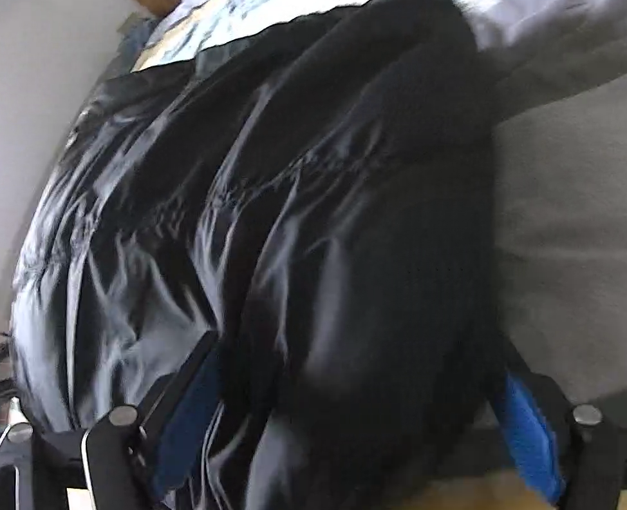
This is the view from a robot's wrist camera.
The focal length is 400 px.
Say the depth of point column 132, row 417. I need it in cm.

The camera is 7.8 centimeters from point column 132, row 417.

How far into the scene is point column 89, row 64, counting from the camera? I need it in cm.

172.0 centimeters from the camera.

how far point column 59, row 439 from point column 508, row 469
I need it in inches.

About 7.0 inches, straight-line.

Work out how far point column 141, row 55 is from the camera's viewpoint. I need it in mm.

It's about 1399 millimeters away.

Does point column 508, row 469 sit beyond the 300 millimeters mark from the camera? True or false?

false

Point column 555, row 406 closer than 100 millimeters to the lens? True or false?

true

